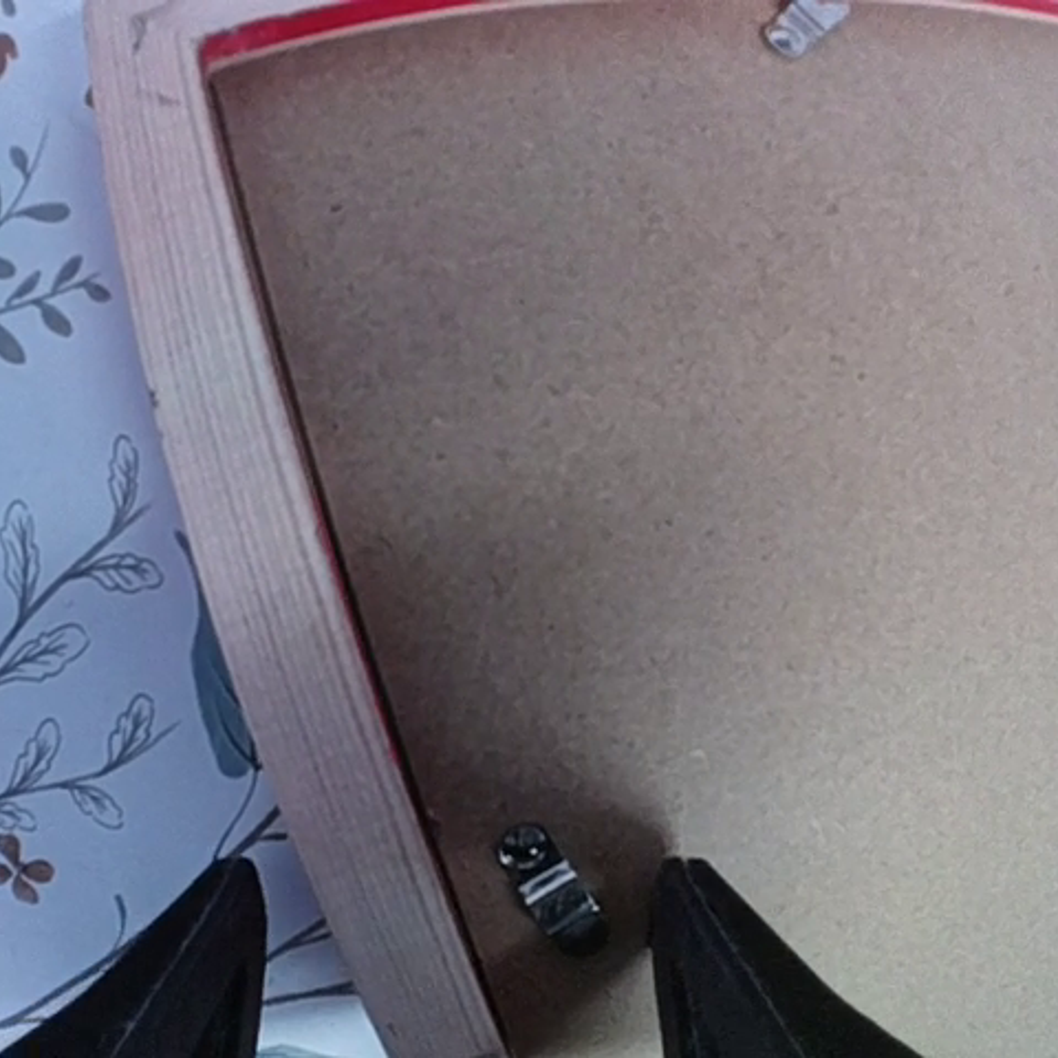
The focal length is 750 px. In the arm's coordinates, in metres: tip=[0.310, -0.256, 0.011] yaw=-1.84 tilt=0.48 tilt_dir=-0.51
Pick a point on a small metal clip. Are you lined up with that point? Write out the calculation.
Small metal clip: pixel (567, 913)
Going straight down, the gripper lands at: (458, 899)
Error right in the image: about 0.017 m
Error up in the image: about -0.007 m
Image right, in the arm's axes = (cos(yaw), sin(yaw)) = (cos(-1.84), sin(-1.84)) = (-0.266, -0.964)
Image up, in the arm's axes = (-sin(yaw), cos(yaw)) = (0.964, -0.266)
Move = error right * image right + error up * image up = 0.017 * (-0.266, -0.964) + (-0.007) * (0.964, -0.266) = (-0.011, -0.015) m
Target = tip + move = (0.310, -0.256) + (-0.011, -0.015) = (0.299, -0.271) m
Distance to move = sqrt((-0.011)^2 + (-0.015)^2) = 0.019 m
Lined up (within 0.02 m)? 0.019 < 0.02, so yes
